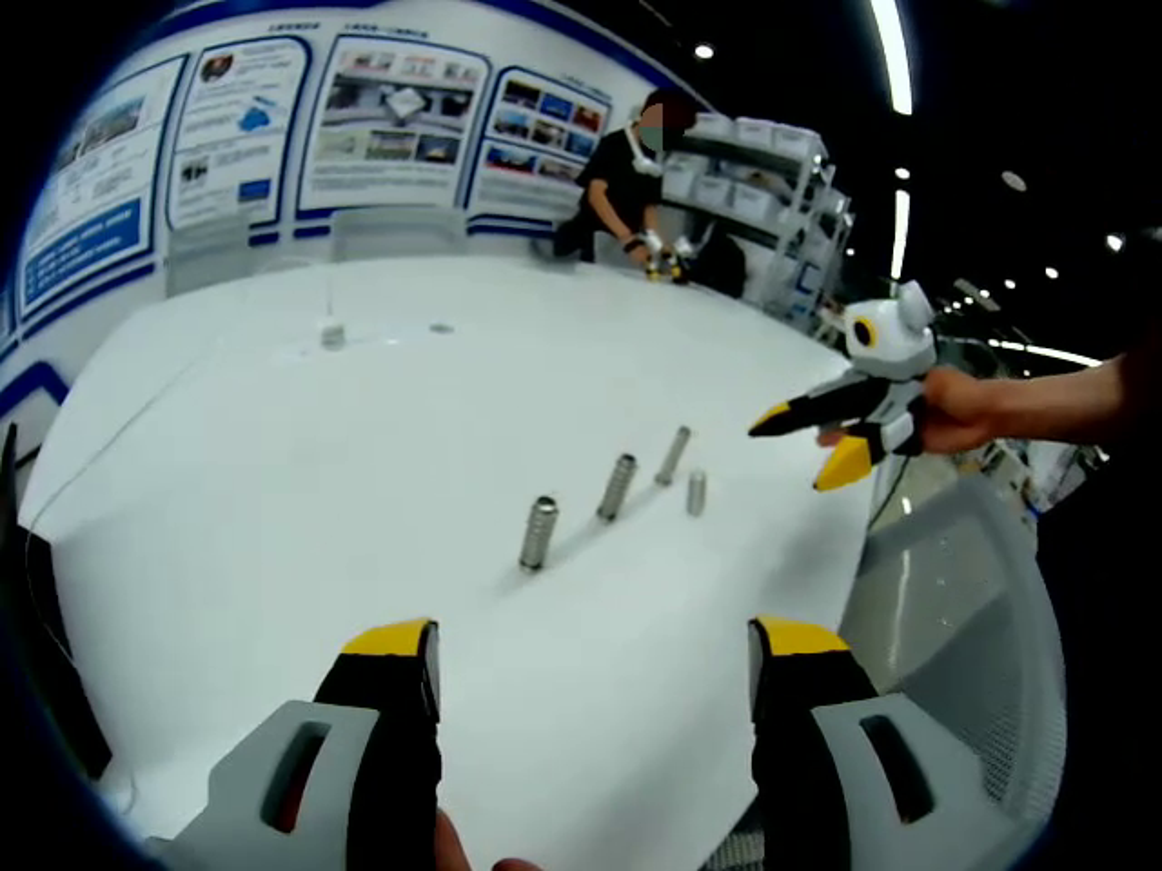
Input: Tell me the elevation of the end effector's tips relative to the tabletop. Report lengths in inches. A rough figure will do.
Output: 4 in
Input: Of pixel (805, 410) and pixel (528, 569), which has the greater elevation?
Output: pixel (805, 410)
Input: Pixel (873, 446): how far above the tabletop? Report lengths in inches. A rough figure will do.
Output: 5 in
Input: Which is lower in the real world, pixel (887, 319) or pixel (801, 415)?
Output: pixel (801, 415)
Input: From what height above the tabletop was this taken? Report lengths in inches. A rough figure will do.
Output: 8 in
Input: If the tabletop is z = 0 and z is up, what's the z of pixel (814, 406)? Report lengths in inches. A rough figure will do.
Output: 4 in
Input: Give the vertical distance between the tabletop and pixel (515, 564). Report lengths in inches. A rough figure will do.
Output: 0 in
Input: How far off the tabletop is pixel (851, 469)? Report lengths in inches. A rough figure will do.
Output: 5 in
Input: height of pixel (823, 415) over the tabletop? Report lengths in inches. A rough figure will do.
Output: 4 in
